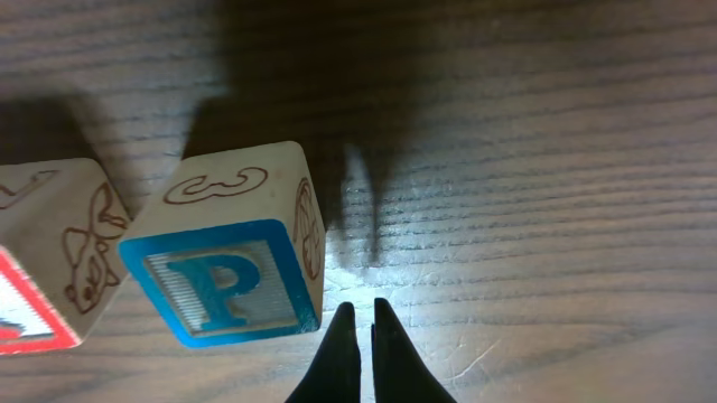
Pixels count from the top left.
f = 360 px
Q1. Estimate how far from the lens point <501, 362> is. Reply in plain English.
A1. Somewhere near 0.132 m.

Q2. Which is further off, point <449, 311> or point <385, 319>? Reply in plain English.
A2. Point <449, 311> is farther.

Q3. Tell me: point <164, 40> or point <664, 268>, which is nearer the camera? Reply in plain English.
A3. point <164, 40>

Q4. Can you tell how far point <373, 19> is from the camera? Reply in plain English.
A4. Approximately 0.070 m.

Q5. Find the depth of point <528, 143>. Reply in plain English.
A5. The camera is 0.085 m from point <528, 143>.

